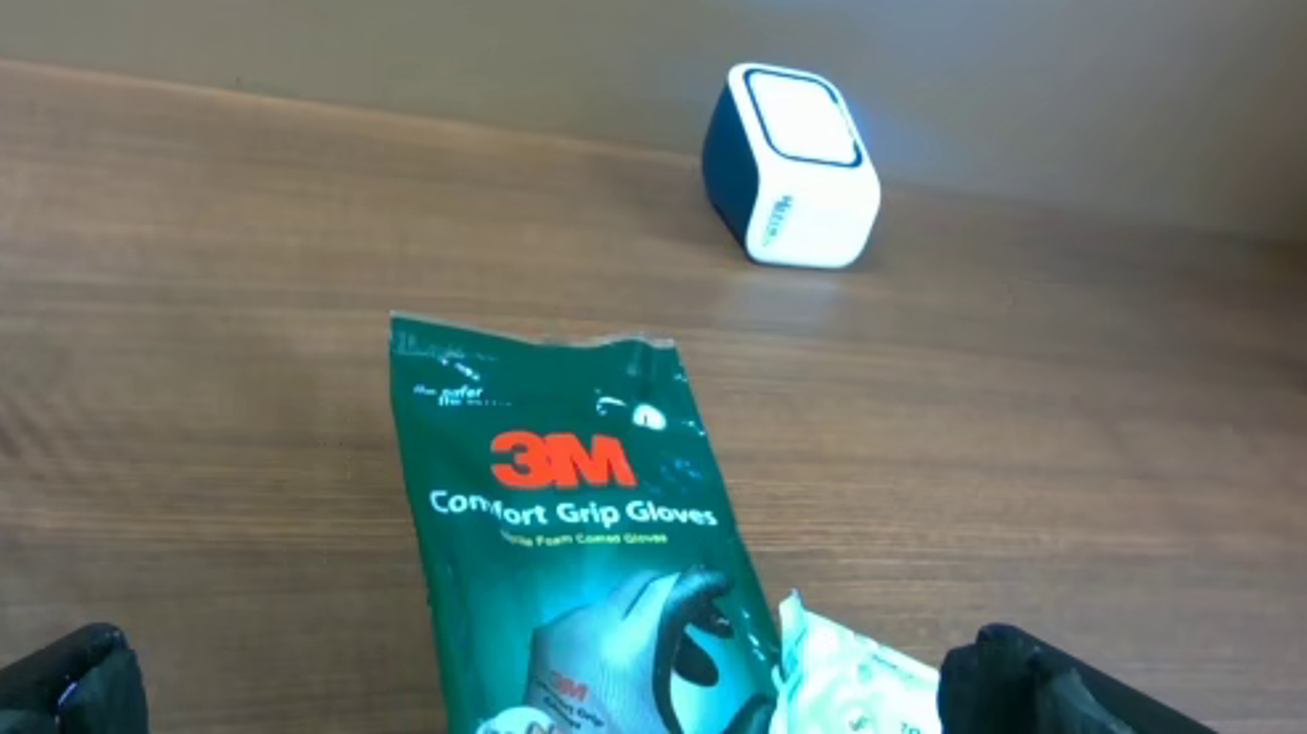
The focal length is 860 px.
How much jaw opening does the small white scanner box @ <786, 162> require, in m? 0.109 metres.
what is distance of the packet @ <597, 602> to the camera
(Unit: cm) 28.7 centimetres.
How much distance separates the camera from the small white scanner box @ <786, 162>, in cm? 52.6 centimetres.
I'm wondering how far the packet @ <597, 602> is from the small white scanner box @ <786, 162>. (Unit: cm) 33.9 centimetres.
